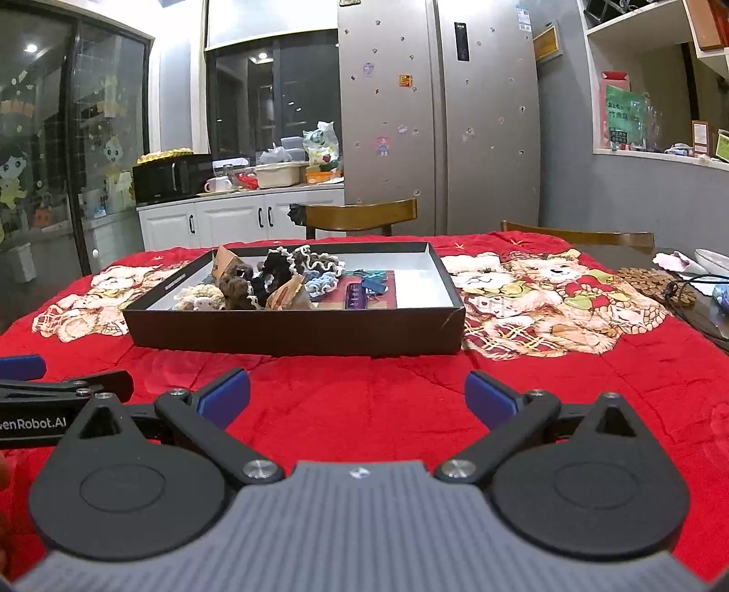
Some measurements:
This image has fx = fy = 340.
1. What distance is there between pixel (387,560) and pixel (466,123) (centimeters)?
157.1
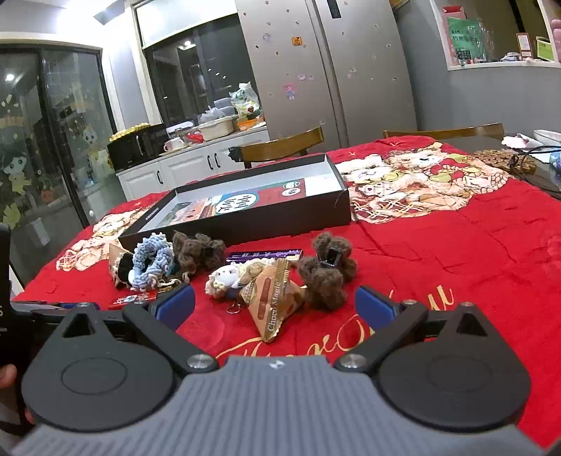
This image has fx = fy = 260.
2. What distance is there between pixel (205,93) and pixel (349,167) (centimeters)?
210.2
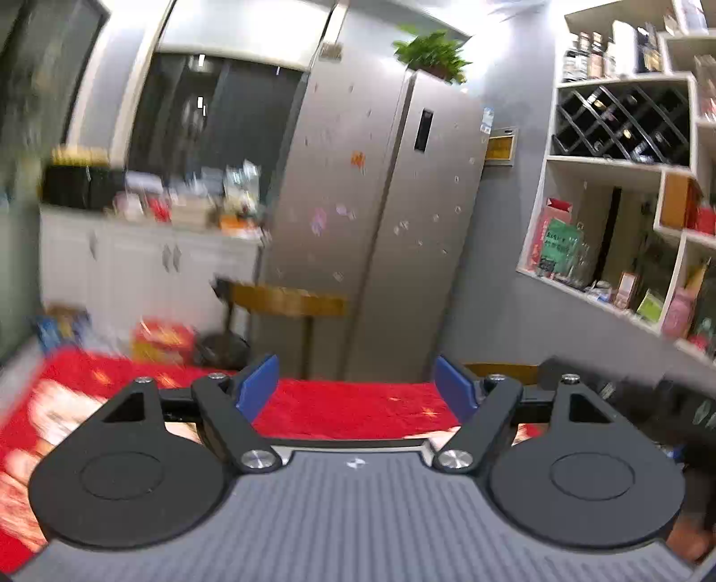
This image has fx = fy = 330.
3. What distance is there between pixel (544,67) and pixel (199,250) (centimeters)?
202.3
